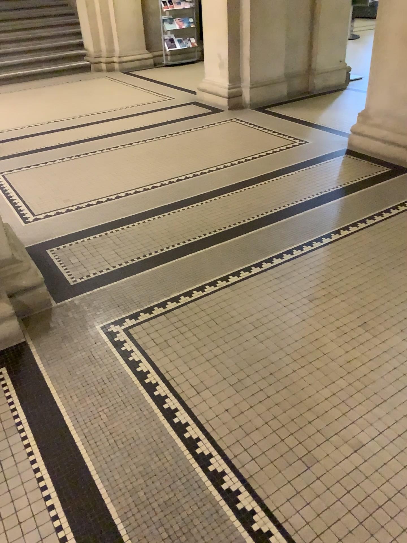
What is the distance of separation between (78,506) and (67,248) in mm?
1759

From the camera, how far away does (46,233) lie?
3.08 m

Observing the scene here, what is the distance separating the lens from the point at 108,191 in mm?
3656

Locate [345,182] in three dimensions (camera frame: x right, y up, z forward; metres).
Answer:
(1.13, 0.66, 3.56)

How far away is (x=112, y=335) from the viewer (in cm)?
214

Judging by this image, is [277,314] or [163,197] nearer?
[277,314]

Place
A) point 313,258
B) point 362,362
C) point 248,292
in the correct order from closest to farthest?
1. point 362,362
2. point 248,292
3. point 313,258

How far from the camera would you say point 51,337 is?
84.8 inches

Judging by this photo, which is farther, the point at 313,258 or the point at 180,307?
the point at 313,258

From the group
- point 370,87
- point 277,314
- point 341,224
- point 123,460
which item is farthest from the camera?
point 370,87

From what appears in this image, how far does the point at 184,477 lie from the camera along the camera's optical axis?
151cm

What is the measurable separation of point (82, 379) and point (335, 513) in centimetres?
109

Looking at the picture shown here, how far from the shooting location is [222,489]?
1466 mm

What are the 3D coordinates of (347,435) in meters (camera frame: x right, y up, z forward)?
(0.52, -0.61, 1.62)

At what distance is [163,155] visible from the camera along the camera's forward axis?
4336 millimetres

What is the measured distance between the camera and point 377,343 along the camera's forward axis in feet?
6.53

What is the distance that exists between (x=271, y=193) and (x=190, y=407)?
2125 millimetres

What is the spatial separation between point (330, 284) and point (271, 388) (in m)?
0.82

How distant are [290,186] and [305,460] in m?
2.42

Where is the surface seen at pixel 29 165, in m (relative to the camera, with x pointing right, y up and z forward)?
(-1.64, 0.95, 4.26)

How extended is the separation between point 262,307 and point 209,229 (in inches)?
35.8

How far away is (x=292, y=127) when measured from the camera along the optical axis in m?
4.95

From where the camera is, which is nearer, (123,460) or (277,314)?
(123,460)
